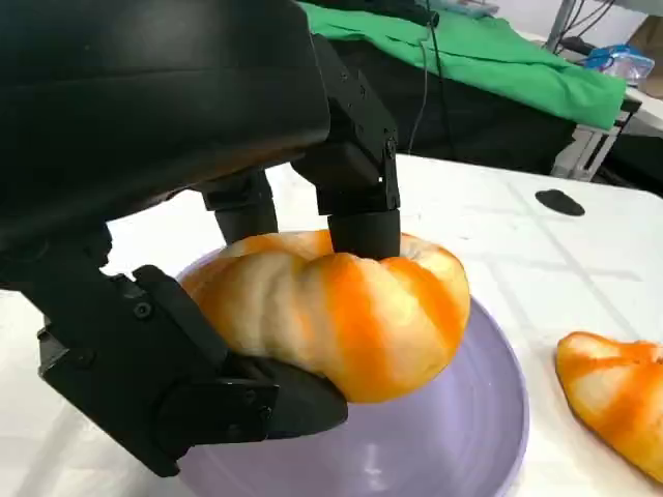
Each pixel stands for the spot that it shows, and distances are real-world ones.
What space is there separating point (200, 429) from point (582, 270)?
38.3 cm

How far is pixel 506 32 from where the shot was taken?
101.4cm

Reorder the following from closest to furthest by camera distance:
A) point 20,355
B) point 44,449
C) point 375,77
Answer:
1. point 44,449
2. point 20,355
3. point 375,77

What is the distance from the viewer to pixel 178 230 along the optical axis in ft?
1.024

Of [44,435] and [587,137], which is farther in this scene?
[587,137]

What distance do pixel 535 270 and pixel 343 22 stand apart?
0.517 meters

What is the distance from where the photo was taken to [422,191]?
44.4cm

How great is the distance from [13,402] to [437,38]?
0.781 m

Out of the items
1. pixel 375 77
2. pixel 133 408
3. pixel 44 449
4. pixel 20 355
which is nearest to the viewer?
pixel 133 408

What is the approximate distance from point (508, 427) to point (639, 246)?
0.351 metres

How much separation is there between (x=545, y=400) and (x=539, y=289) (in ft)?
0.386

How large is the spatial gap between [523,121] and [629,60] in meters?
0.437

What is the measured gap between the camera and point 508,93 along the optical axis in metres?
0.652

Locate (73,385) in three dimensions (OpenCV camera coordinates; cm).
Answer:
(-4.6, 2.4, 7.1)

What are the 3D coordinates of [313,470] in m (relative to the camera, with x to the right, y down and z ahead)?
(-0.010, 0.098, 0.179)

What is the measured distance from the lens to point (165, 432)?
79 millimetres

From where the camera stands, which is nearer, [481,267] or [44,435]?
[44,435]

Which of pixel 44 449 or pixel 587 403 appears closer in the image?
pixel 44 449

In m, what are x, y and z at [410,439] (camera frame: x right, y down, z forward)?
(0.036, 0.094, 0.201)

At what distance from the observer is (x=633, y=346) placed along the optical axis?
248mm

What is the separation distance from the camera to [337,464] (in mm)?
184

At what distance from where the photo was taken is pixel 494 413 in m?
0.208

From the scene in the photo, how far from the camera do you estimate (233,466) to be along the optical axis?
168 mm
